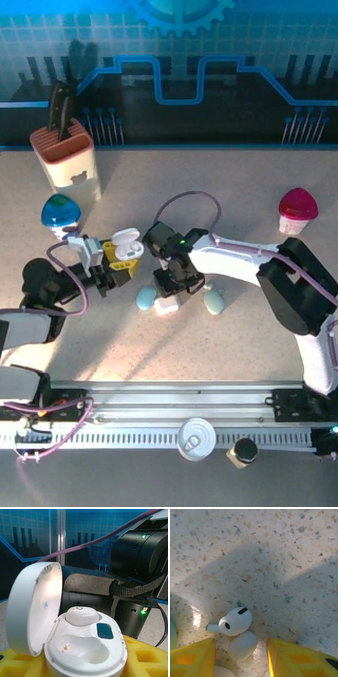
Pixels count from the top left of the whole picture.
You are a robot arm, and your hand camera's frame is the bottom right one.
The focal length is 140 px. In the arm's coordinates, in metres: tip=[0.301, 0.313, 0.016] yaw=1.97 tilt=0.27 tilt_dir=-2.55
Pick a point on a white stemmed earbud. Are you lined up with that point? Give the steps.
White stemmed earbud: pixel (234, 621)
Going straight down, the gripper lands at: (241, 645)
Gap right in the picture: about -0.002 m
Gap up in the picture: about 0.020 m
Picture right, in the arm's axes = (cos(yaw), sin(yaw)) = (cos(1.97), sin(1.97)) = (-0.389, 0.921)
Picture up, in the arm's axes = (-sin(yaw), cos(yaw)) = (-0.921, -0.389)
Move = gap right * picture right + gap up * picture up = -0.002 * (-0.389, 0.921) + 0.020 * (-0.921, -0.389) = (-0.018, -0.010) m
New position = tip + move = (0.301, 0.313) + (-0.018, -0.010) = (0.283, 0.303) m
Length of the move = sqrt((-0.018)^2 + (-0.010)^2) = 0.021 m
Lined up (within 0.02 m)? 0.021 >= 0.02, so no
